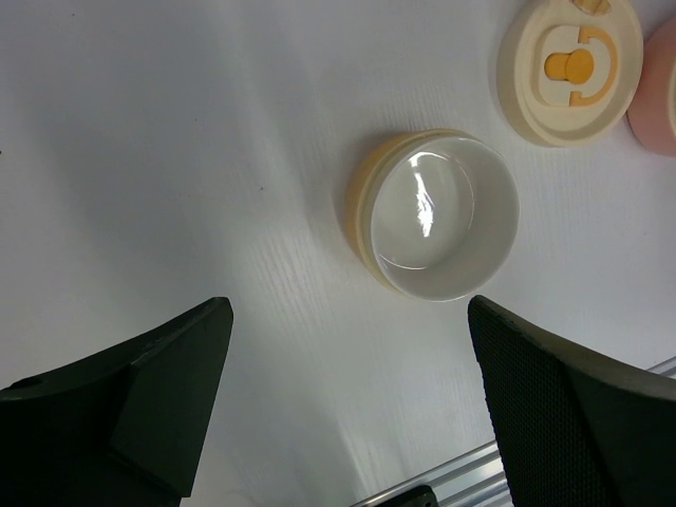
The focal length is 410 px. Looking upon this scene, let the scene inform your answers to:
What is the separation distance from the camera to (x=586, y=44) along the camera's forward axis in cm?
30.1

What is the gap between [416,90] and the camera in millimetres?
293

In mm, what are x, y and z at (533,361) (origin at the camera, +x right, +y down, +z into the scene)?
(45, 25, 96)

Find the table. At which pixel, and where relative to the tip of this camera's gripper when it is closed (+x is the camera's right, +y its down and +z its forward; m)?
(158, 127), offset (-0.116, -0.098, 0.107)

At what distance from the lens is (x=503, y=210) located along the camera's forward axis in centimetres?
28.6

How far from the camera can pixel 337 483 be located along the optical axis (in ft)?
1.199

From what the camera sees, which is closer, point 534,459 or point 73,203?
point 534,459

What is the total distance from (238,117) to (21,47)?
0.121 metres

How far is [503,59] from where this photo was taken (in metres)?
0.299

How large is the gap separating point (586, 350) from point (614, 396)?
3.1 cm

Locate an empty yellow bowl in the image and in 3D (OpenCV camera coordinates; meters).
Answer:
(437,217), at (0.071, -0.028, 0.311)

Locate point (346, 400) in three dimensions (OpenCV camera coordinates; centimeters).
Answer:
(0.3, 12.3, 34.5)

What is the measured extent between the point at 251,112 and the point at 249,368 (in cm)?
18.5

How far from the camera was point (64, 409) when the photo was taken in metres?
0.065

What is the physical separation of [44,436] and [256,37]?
10.07 inches

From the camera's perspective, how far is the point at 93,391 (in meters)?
0.072

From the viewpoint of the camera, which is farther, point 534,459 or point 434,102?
point 434,102

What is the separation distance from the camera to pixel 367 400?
0.351 meters

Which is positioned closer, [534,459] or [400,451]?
[534,459]
